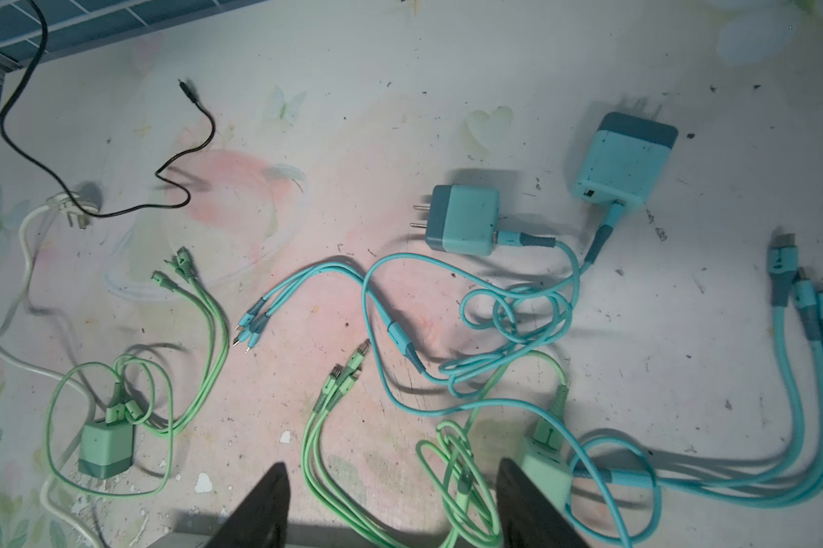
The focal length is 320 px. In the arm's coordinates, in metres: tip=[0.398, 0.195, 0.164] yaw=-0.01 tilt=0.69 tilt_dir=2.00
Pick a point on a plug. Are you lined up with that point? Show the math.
Plug: pixel (633, 142)
Going straight down, the gripper lands at: (448, 403)
Error right in the picture ≈ 0.116 m
Error up in the picture ≈ 0.149 m
Picture right, in the arm's axes = (cos(yaw), sin(yaw)) = (cos(-0.01), sin(-0.01)) = (1.000, -0.010)
Picture up, in the arm's axes = (-sin(yaw), cos(yaw)) = (0.010, 1.000)
Move = error right * picture right + error up * picture up = 0.116 * (1.000, -0.010) + 0.149 * (0.010, 1.000) = (0.117, 0.148) m
Goal = tip + move = (0.398, 0.195) + (0.117, 0.148) = (0.515, 0.343) m
Distance to move = sqrt(0.117^2 + 0.148^2) = 0.189 m
Lined up (within 0.02 m)? 0.189 >= 0.02, so no
